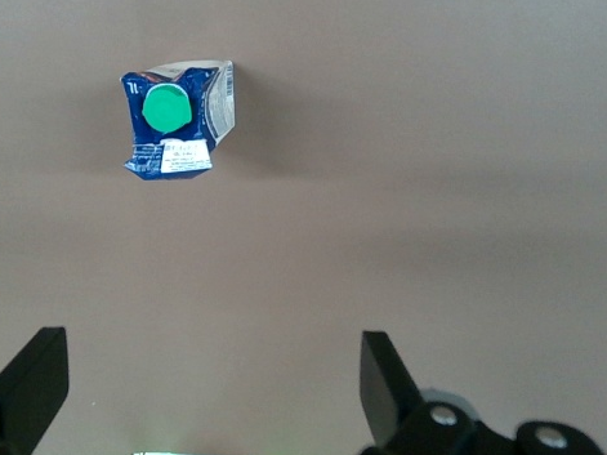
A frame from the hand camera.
> I'm teleoperating. How do I nudge the gripper in its own frame to get to the green cap at (166, 107)?
Left: 4.6 cm, up: 7.6 cm, forward: 18.8 cm.
